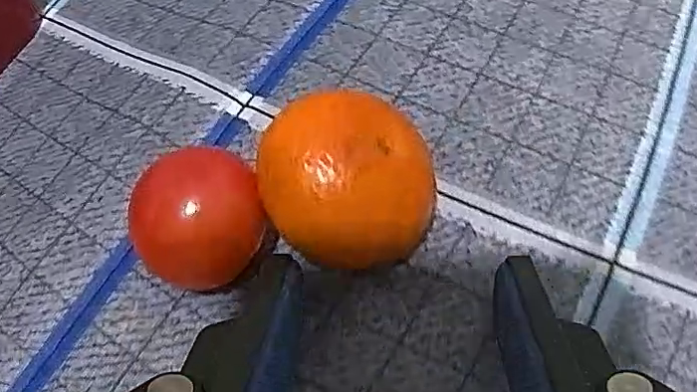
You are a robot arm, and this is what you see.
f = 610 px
(1) Which side of the red fruit @ [198, 224] needs a block so the small orange @ [342, 165] can't slide sideways into it, right or left, from the camera's view?
Solution: right
(2) Suppose the red fruit @ [198, 224] was accidentally set down in the small orange @ [342, 165]'s spot. To return it, should it go left or right in this view?
Solution: left
(3) Rotating the picture 90 degrees counterclockwise, which would sit farther left, the small orange @ [342, 165] or the red fruit @ [198, 224]?
Solution: the small orange
(4) If a scanner read this picture from top to bottom, which of the small orange @ [342, 165] or the red fruit @ [198, 224] would get scanned last?
Solution: the red fruit
